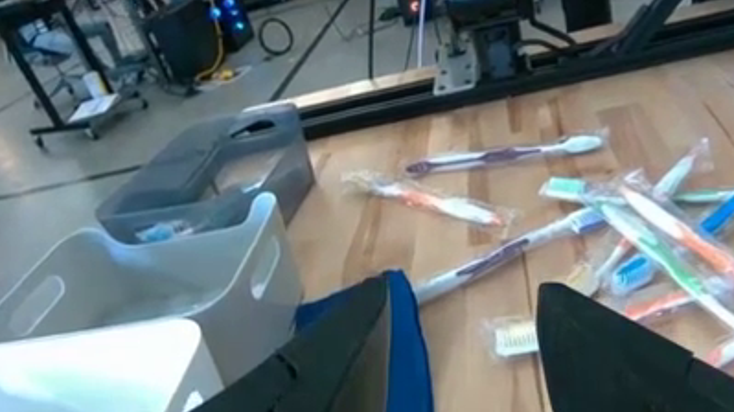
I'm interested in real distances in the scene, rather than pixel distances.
Q1. If I drew a straight line from the point at (168,118) to the point at (523,359), how long would it be?
A1. approx. 153.7 inches

Q2. For the point at (698,216) and the point at (168,118), which is farther from the camera?
A2. the point at (168,118)

Q3. What's the distance from my viewpoint to the point at (348,372)?
A3. approx. 2.8 inches

Q4. Taking depth into account, what's the distance between the point at (571,65) and the point at (348,372)?
A4. approx. 25.9 inches

Q5. Estimate depth: the point at (571,65).
A5. approx. 25.9 inches

Q6. Depth of the point at (523,359) from the viewer?
A6. approx. 13.7 inches

Q7. Determine whether the point at (194,109) is located at a distance greater than 100 inches from the camera. Return a boolean.
A7. true

